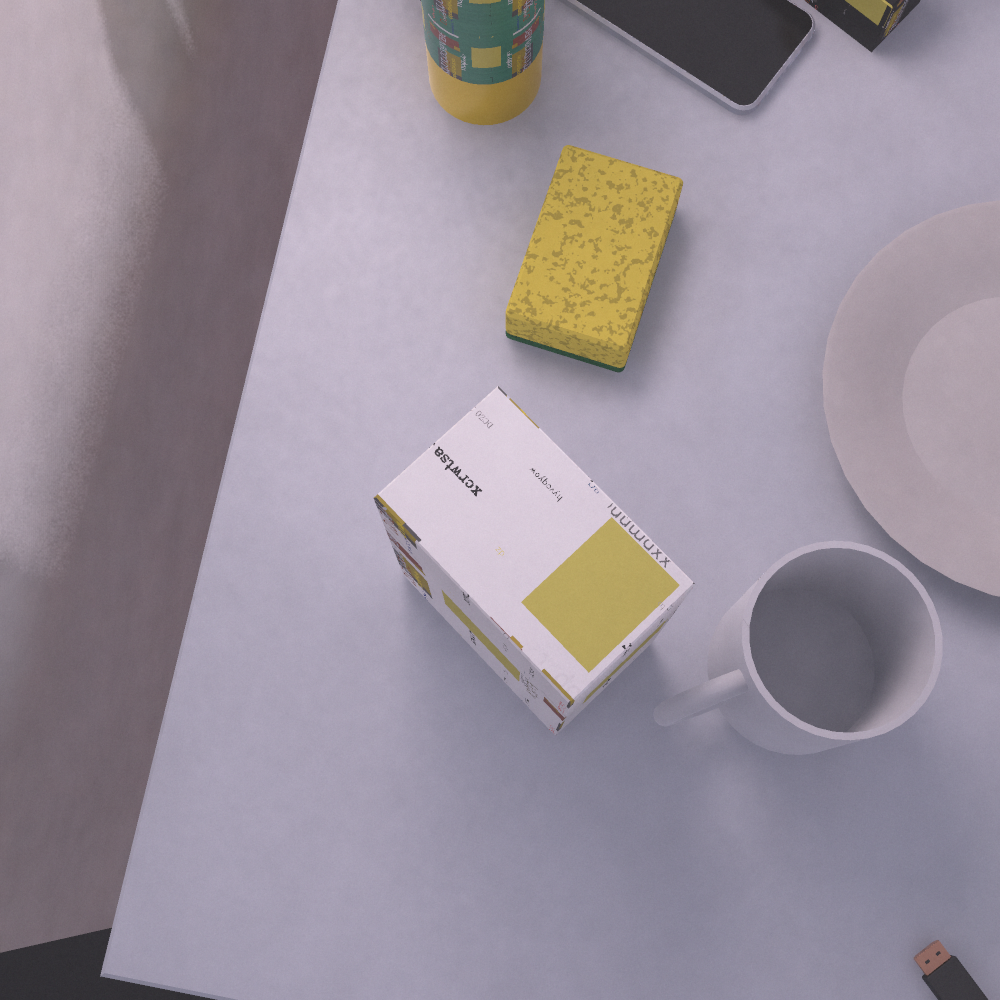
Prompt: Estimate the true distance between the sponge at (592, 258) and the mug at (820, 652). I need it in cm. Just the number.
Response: 22

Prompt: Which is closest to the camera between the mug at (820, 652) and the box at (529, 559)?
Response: box

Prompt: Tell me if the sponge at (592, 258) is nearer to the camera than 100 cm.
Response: yes

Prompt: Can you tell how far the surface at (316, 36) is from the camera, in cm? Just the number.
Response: 102

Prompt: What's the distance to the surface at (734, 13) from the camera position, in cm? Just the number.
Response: 73

